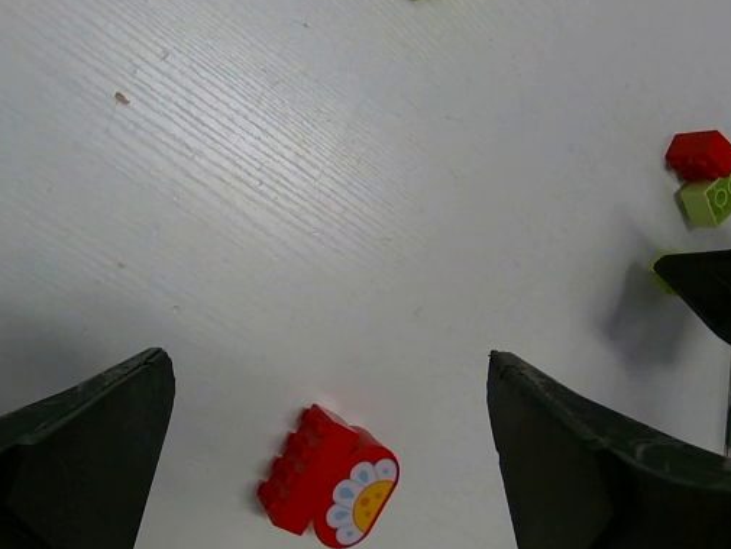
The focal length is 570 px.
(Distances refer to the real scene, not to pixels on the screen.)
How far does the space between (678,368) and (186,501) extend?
385mm

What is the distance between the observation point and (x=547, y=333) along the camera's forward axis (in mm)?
396

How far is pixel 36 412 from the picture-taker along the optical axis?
96 mm

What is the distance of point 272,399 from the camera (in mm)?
318

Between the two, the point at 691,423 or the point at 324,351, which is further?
the point at 691,423

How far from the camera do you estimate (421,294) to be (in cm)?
35.0

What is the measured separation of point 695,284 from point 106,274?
353 mm

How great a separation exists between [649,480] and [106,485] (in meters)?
0.094

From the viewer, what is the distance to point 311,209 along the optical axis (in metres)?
0.314

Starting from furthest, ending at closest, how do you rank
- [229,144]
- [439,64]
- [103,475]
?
[439,64] > [229,144] > [103,475]

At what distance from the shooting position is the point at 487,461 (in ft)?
1.272

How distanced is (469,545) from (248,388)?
0.203 metres

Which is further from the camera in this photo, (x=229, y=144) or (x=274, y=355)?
(x=274, y=355)

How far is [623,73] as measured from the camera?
0.395 meters

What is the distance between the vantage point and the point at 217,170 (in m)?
0.291

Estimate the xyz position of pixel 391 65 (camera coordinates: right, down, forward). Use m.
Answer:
(0.014, -0.117, 0.324)

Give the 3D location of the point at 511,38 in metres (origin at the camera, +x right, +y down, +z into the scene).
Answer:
(0.089, -0.144, 0.355)

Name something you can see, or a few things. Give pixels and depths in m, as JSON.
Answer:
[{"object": "red daisy-faced brick", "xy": [327, 490], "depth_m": 0.304}]
